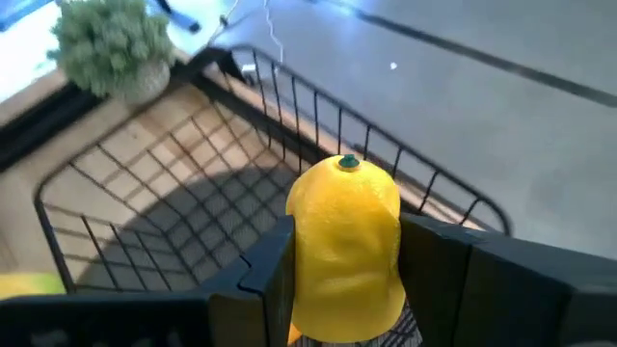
### Can you tell how far the lemon at pixel (344, 240) is from the camera? Give it in inches. Number only.
3.6

### What's the depth of point (152, 248) in this frame? Give it in inches. Number only.
13.7

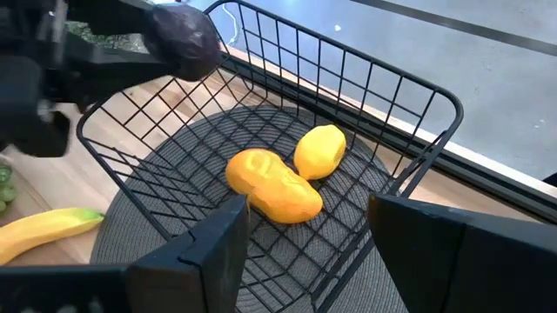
### Can you tell how far the orange mango at pixel (271, 186) is from the camera? Give it in inches. Number only.
11.5

### What's the depth of the small yellow lemon at pixel (319, 149) in this frame? Give it in inches. Number only.
12.2

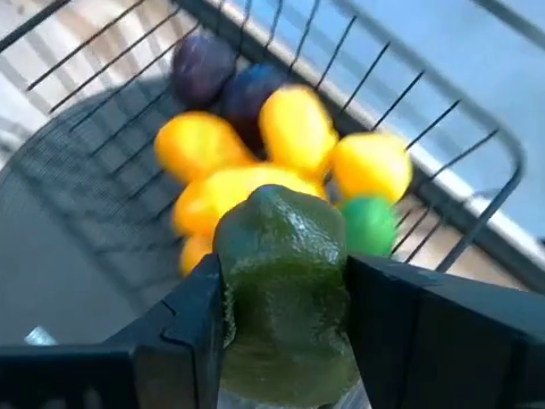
### Can you tell how far the green avocado at pixel (285, 283) is from the camera? Give it in inches. Number only.
3.7

### What's the depth of point (245, 286) in this frame? Give it in inches. Number only.
3.6

